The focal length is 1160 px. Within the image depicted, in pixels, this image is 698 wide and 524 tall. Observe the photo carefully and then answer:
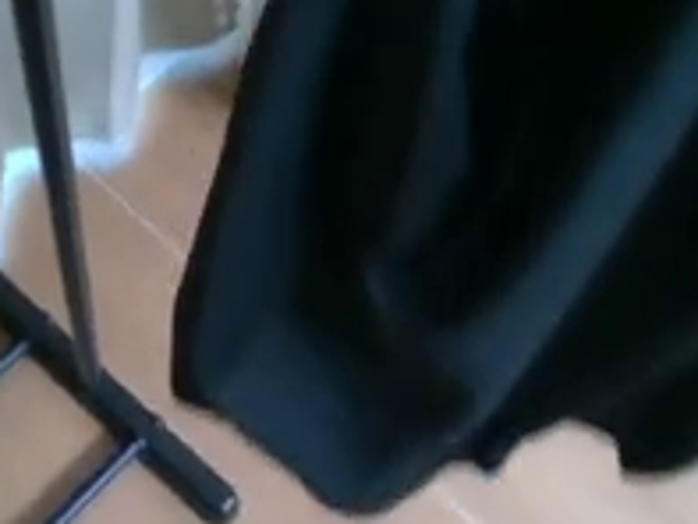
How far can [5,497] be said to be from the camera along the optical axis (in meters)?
1.15

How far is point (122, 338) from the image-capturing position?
125.5cm

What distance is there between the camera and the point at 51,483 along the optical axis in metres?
1.17

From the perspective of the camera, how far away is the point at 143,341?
125.5cm

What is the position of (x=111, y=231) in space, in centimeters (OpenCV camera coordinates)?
(-27.2, -3.4, 131.2)

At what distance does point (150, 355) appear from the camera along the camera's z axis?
1.25 metres

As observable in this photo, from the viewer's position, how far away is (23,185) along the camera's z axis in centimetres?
130.7

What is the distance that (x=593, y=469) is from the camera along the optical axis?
1.28 metres

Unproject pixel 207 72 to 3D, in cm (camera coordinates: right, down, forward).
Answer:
(-17.4, -22.8, 141.1)

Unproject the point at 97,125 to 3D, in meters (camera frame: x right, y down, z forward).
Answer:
(-0.281, -0.151, 1.284)

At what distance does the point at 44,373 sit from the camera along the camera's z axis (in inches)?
48.06

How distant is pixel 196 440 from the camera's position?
3.981 feet
